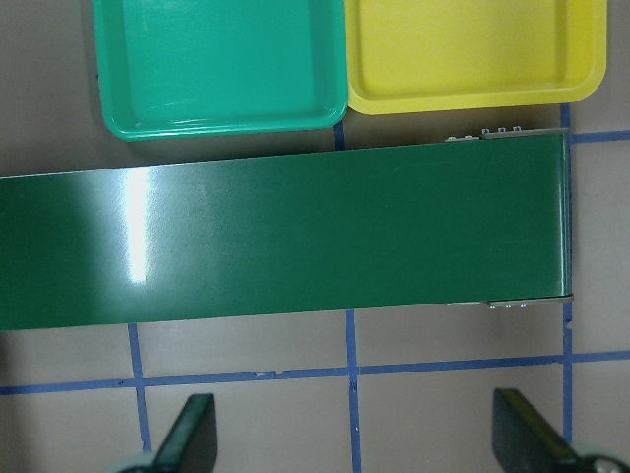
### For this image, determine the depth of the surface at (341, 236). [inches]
Maybe 16.9 in.

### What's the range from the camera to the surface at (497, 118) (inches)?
18.9 in.

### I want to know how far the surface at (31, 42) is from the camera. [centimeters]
It's roughly 48.4 cm from the lens.

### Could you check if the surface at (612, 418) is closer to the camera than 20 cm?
nope

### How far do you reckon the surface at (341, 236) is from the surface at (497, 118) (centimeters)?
Roughly 21.2 cm in a straight line.

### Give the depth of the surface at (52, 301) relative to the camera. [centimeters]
Maybe 44.5 cm.

